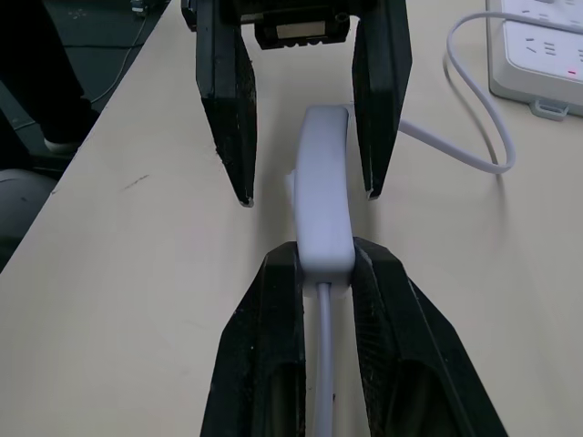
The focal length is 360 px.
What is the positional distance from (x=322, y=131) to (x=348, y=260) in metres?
0.041

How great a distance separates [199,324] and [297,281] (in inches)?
4.18

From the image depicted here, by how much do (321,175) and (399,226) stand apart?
119 mm

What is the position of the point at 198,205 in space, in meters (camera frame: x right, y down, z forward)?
(-0.048, -0.007, 0.197)

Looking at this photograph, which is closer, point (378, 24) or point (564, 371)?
point (378, 24)

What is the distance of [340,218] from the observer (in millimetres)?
90

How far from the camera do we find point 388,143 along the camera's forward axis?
113 millimetres

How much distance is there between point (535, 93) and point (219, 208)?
9.61 inches

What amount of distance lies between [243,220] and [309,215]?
108mm

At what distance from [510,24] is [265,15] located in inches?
10.03

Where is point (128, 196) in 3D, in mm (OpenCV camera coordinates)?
(-87, -12, 197)

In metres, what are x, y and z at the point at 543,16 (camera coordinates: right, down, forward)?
(0.209, -0.164, 0.290)

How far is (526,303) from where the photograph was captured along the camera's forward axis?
0.186m

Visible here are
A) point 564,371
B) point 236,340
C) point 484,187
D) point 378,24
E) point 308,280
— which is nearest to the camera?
point 236,340

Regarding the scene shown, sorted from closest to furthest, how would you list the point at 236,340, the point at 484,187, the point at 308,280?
the point at 236,340 → the point at 308,280 → the point at 484,187

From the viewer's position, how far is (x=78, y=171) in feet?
0.660

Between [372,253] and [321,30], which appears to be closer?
[372,253]

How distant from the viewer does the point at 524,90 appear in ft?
0.857

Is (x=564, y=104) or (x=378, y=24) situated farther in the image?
(x=564, y=104)

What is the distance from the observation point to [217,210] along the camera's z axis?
0.644 feet

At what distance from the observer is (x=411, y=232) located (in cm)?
20.2

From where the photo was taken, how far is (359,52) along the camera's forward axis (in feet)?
0.409

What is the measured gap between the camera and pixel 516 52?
0.856 ft
